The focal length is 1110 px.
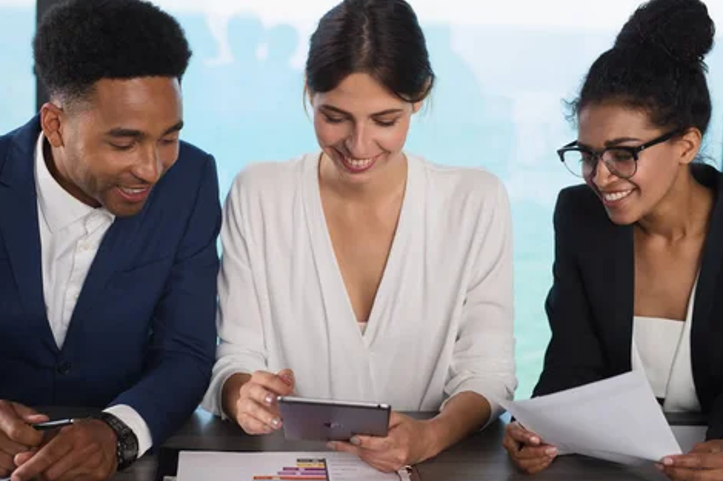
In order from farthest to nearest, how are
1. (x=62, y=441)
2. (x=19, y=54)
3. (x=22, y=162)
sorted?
1. (x=19, y=54)
2. (x=22, y=162)
3. (x=62, y=441)

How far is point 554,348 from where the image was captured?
271 cm

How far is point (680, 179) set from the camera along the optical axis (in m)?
2.69

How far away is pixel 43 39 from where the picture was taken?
2.37m

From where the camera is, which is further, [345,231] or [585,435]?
[345,231]

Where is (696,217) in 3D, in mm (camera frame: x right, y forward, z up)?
(820, 2729, 57)

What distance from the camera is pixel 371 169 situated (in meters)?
2.59

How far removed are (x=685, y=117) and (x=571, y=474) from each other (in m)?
0.90

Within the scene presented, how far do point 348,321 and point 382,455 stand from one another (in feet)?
2.09

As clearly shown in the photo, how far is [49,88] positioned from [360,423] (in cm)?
100

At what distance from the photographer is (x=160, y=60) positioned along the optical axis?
2335 millimetres

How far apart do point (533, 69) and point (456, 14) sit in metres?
1.00

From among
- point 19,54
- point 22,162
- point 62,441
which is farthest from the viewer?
point 19,54

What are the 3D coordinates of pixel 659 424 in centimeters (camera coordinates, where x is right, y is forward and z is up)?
(55, 207, -34)

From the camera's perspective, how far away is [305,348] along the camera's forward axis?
9.14 ft

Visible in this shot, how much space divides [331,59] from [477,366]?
2.64ft

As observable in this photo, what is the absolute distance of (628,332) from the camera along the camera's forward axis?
8.76ft

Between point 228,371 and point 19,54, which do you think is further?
point 19,54

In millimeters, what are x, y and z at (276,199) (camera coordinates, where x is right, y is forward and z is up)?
(-215, 2787, 105)

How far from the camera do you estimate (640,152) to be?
2.53 m

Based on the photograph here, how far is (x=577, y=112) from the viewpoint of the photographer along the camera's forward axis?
265cm

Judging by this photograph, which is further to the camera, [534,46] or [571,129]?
[534,46]

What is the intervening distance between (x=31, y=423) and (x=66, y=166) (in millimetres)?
621
